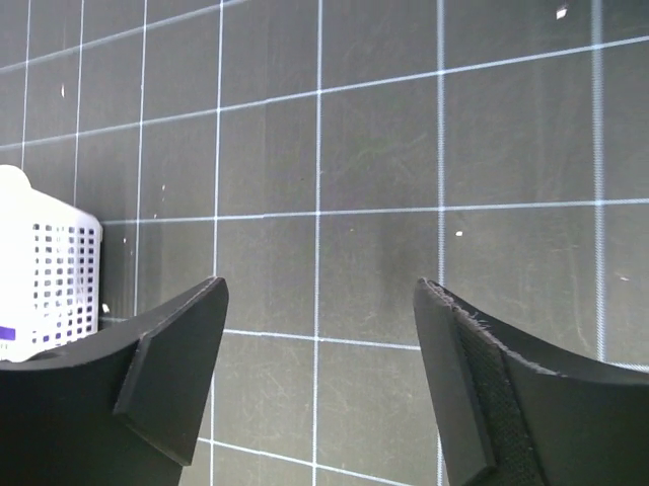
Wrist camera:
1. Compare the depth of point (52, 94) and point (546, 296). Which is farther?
Looks like point (52, 94).
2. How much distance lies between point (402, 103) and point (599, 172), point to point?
Around 15.1cm.
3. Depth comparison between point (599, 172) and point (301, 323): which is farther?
Point (301, 323) is deeper.
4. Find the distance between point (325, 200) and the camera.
It's 34.5cm away.
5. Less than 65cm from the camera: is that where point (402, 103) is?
Yes.
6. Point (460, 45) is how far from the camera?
Looks like 30.6cm.
